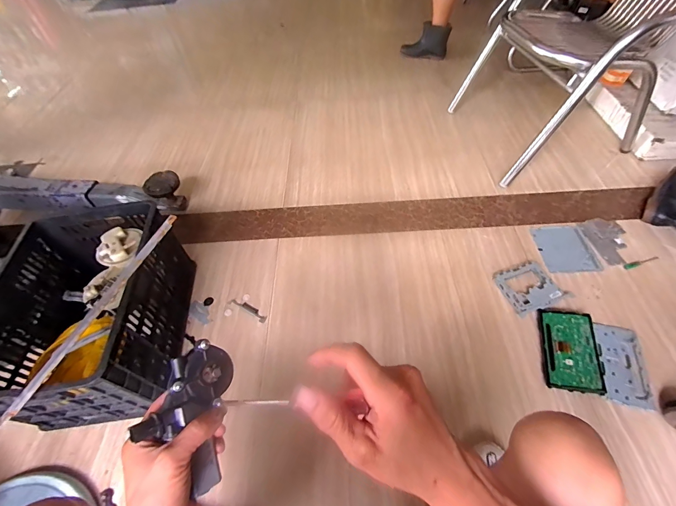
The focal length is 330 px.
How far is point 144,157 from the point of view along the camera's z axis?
1.413m

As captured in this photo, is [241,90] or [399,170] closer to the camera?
[399,170]

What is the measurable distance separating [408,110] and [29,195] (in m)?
1.500

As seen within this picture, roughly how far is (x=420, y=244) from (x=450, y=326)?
0.290 m

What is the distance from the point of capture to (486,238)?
1065 millimetres

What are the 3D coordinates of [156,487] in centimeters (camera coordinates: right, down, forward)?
(-15.8, 20.4, 28.8)

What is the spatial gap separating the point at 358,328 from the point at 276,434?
31.8 centimetres

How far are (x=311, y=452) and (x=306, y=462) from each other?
0.021m

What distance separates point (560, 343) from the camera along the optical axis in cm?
81.7

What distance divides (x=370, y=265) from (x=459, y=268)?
0.873ft

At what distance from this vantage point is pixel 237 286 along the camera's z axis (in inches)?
39.60

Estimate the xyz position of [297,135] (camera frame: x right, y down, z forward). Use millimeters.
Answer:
(-183, -526, 1478)

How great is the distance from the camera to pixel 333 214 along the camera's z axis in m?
1.171

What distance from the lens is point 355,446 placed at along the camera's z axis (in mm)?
232

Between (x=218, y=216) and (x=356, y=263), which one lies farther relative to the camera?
(x=218, y=216)

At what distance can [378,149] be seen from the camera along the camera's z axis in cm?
133.9

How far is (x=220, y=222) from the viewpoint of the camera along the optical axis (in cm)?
117.5

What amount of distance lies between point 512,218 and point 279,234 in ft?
2.576

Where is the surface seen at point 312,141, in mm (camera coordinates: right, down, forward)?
(-113, -483, 1438)

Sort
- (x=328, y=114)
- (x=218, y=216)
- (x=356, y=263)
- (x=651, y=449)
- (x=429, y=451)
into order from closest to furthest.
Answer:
1. (x=429, y=451)
2. (x=651, y=449)
3. (x=356, y=263)
4. (x=218, y=216)
5. (x=328, y=114)

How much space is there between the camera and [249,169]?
1.351 metres

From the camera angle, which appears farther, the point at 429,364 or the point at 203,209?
the point at 203,209

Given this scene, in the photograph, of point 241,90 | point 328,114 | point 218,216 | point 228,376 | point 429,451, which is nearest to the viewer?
point 429,451
